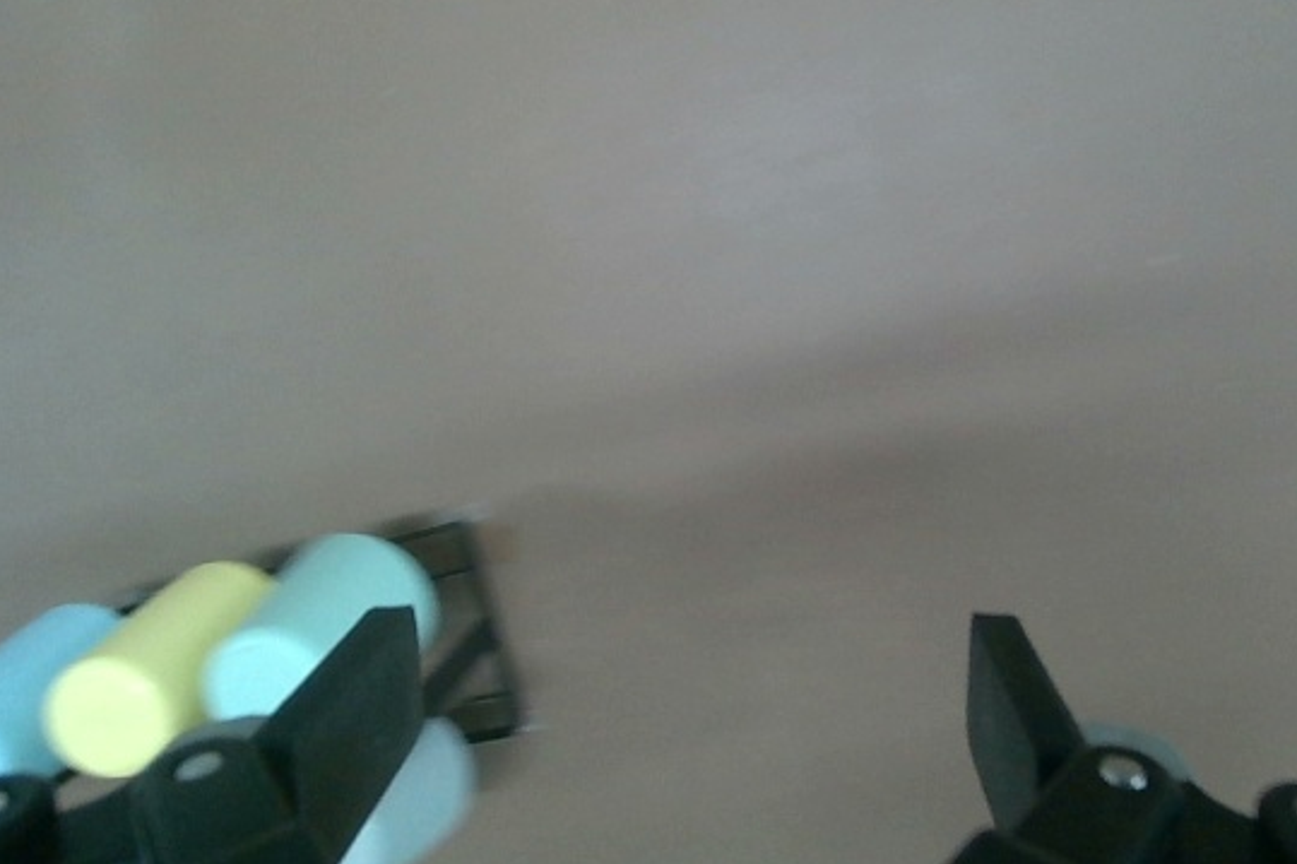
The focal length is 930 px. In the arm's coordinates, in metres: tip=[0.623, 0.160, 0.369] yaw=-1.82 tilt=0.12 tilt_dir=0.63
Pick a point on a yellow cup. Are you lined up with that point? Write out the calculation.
Yellow cup: at (126, 699)
Going straight down, the gripper lands at: (803, 373)
Gap right in the image ≈ -0.294 m
Gap up in the image ≈ -0.125 m
Image right, in the arm's axes = (cos(yaw), sin(yaw)) = (cos(-1.82), sin(-1.82)) = (-0.247, -0.969)
Image up, in the arm's axes = (-sin(yaw), cos(yaw)) = (0.969, -0.247)
Move = gap right · image right + gap up · image up = -0.294 · (-0.247, -0.969) + (-0.125) · (0.969, -0.247) = (-0.049, 0.316) m
New position = tip + move = (0.623, 0.160) + (-0.049, 0.316) = (0.574, 0.476) m
Length of the move = √((-0.049)² + 0.316²) = 0.320 m
Lined up (within 0.02 m)? 0.320 ≥ 0.02, so no
